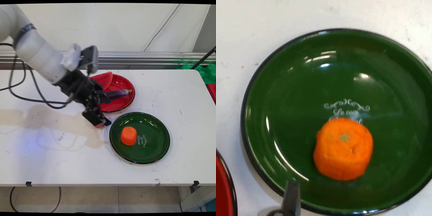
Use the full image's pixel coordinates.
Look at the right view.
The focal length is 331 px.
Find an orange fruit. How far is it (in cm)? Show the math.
Pixel: (344, 148)
Endpoints: (338, 180), (348, 119)
Size in pixels = sqrt((348 - 338)^2 + (180 - 119)^2) = 62 px
Real size: about 6.7 cm
Distance = focal length * real size / size in pixels = 331 * 6.7 / 62 = 35.8 cm
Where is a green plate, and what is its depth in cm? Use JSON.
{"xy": [398, 76], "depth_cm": 40.1}
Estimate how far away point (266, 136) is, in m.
0.372
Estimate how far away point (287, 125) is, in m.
0.383
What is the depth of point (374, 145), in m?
0.376
